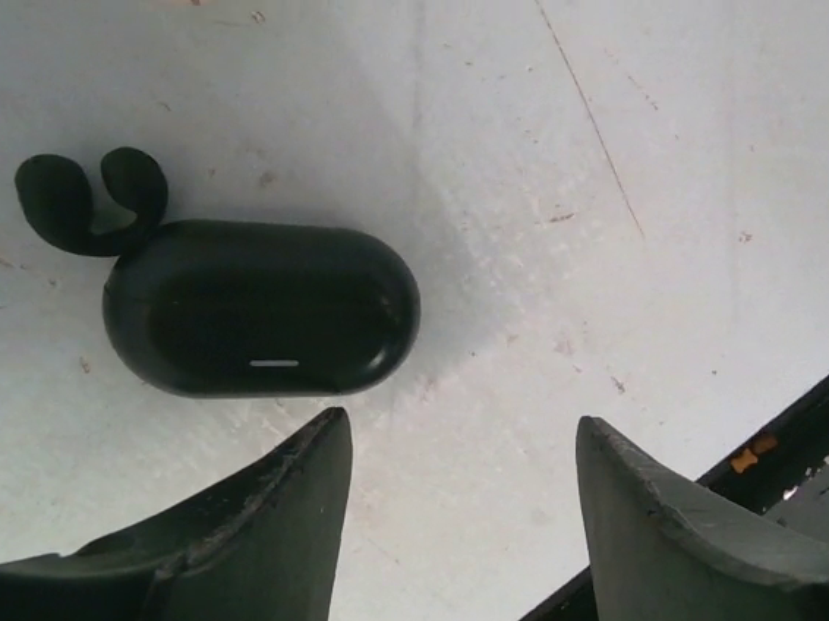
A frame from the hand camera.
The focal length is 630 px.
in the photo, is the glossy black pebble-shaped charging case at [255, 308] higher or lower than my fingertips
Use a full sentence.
In the photo, the glossy black pebble-shaped charging case at [255, 308] appears higher than the fingertips.

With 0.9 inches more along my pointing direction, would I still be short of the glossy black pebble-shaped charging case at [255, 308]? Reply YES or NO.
NO.

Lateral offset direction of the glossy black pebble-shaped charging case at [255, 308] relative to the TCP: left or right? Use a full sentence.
The side of the gripper that the glossy black pebble-shaped charging case at [255, 308] is on is the left.

